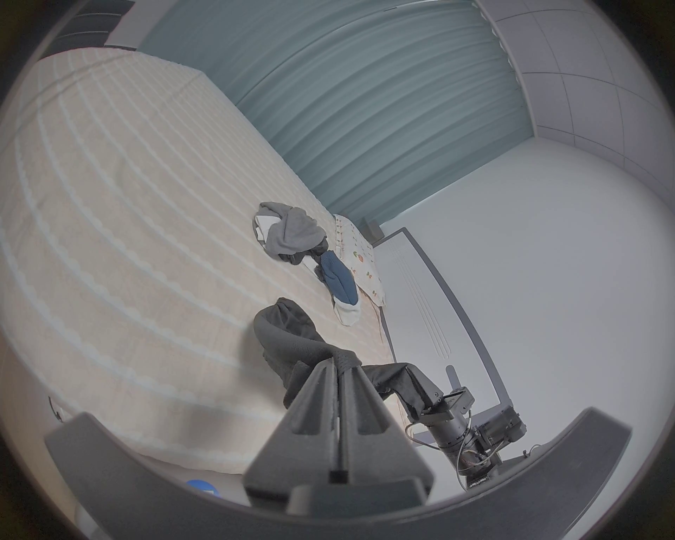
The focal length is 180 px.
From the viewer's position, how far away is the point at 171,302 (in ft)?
0.731

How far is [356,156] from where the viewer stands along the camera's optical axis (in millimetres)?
1400

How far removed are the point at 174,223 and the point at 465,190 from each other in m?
1.952

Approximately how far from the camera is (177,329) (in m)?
0.213

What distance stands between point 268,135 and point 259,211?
1190 mm

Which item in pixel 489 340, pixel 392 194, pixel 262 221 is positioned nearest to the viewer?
pixel 262 221

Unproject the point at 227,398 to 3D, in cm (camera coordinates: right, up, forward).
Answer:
(-16.9, -20.1, 22.1)

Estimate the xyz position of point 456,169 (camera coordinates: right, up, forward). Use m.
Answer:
(1.196, 0.995, 1.467)

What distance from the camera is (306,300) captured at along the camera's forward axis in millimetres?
554

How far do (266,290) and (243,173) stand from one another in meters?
0.479

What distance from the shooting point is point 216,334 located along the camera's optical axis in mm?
268

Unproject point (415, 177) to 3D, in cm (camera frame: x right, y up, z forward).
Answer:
(74.4, 87.9, 153.3)

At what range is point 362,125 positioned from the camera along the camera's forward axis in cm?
123.5

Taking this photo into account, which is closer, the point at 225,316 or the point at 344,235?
the point at 225,316

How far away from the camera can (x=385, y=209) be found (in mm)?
1743

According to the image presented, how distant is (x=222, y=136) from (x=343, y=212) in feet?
4.276

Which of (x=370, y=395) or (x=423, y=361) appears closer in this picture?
(x=370, y=395)

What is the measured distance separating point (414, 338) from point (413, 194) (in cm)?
139.1

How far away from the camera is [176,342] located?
0.203m

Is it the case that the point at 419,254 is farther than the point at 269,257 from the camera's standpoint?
Yes

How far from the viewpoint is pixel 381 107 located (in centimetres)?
114.1

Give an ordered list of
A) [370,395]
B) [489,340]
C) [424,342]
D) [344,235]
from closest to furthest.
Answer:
[370,395], [489,340], [424,342], [344,235]

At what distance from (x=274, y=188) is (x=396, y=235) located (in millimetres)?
1134
